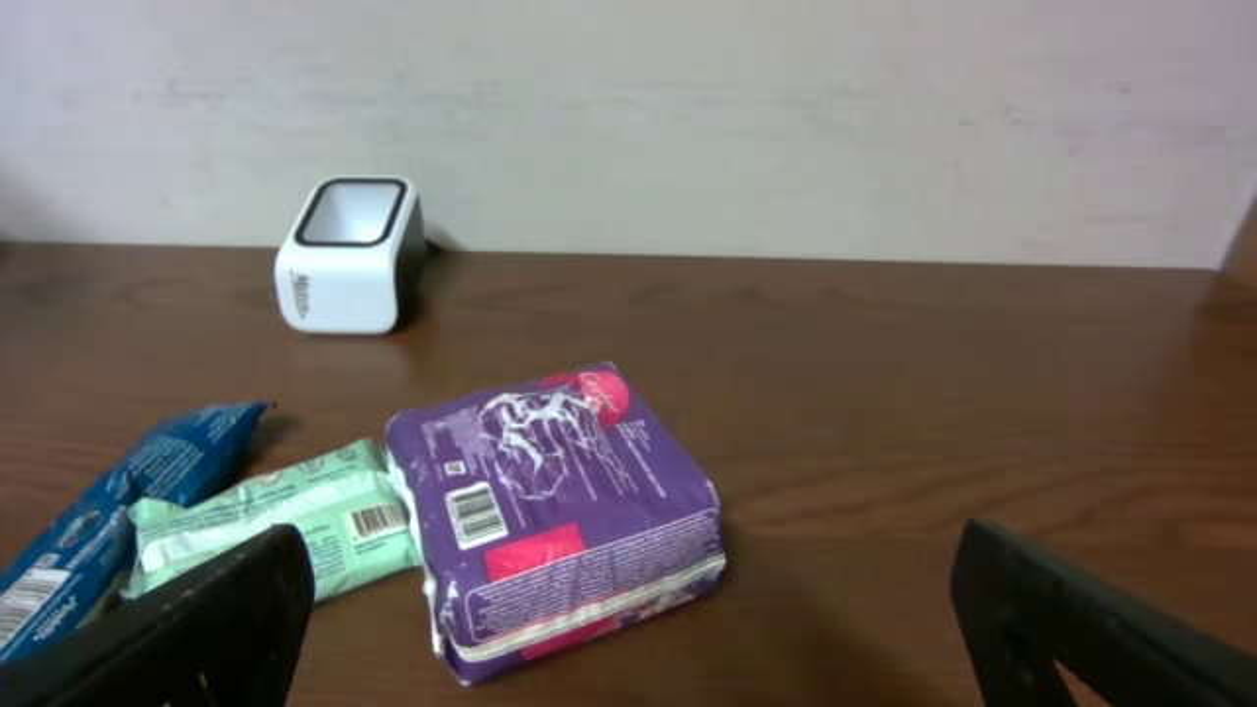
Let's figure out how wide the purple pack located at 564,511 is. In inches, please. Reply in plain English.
Side to side, the width of the purple pack located at 564,511 is about 4.6 inches.
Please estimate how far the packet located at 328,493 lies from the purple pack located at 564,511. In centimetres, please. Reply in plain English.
Straight-line distance, the packet located at 328,493 to the purple pack located at 564,511: 11.8 centimetres.
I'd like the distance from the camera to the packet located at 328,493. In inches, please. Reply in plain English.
Measured from the camera, the packet located at 328,493 is 11.4 inches away.
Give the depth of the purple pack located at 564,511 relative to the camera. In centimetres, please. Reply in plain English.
The purple pack located at 564,511 sits 25.2 centimetres from the camera.
